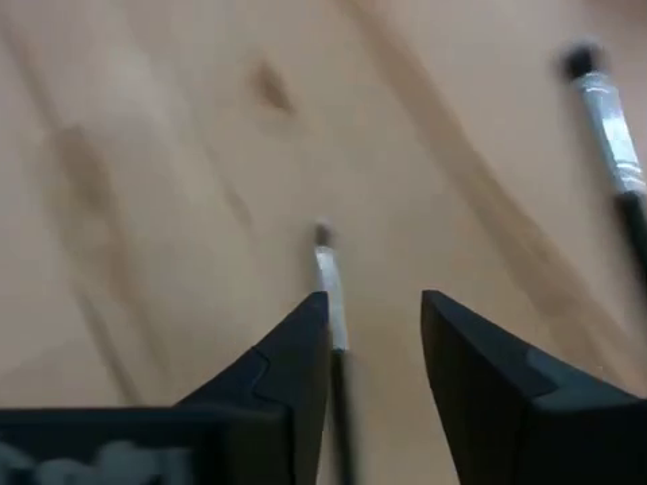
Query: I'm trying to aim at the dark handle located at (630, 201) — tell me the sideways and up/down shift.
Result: right 0.079 m, then up 0.019 m
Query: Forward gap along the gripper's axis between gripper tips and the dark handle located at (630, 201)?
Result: roughly 0.035 m
